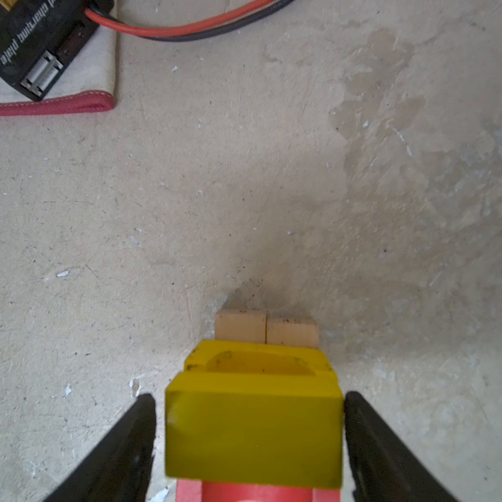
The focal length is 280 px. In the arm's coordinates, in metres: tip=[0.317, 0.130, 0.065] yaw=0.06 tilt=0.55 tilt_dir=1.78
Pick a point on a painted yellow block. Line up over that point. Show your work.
Painted yellow block: pixel (253, 435)
Going straight down, the gripper lands at: (244, 411)
Error right in the image ≈ 0.003 m
Error up in the image ≈ -0.005 m
Image right, in the arm's axes = (cos(yaw), sin(yaw)) = (cos(0.06), sin(0.06)) = (0.998, 0.060)
Image up, in the arm's axes = (-sin(yaw), cos(yaw)) = (-0.060, 0.998)
Move = error right · image right + error up · image up = 0.003 · (0.998, 0.060) + (-0.005) · (-0.060, 0.998) = (0.003, -0.005) m
Goal = tip + move = (0.317, 0.130) + (0.003, -0.005) = (0.320, 0.125) m
Distance to move = √(0.003² + (-0.005)²) = 0.006 m
Lined up before moving (within 0.02 m)? 0.006 < 0.02, so yes
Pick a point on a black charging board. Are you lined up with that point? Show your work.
Black charging board: pixel (34, 52)
Going straight down, the gripper lands at: (244, 411)
Error right in the image ≈ -0.106 m
Error up in the image ≈ 0.143 m
Image right, in the arm's axes = (cos(yaw), sin(yaw)) = (cos(0.06), sin(0.06)) = (0.998, 0.060)
Image up, in the arm's axes = (-sin(yaw), cos(yaw)) = (-0.060, 0.998)
Move = error right · image right + error up · image up = -0.106 · (0.998, 0.060) + 0.143 · (-0.060, 0.998) = (-0.114, 0.136) m
Goal = tip + move = (0.317, 0.130) + (-0.114, 0.136) = (0.203, 0.266) m
Distance to move = √((-0.114)² + 0.136²) = 0.177 m
Lined up (within 0.02 m)? 0.177 ≥ 0.02, so no
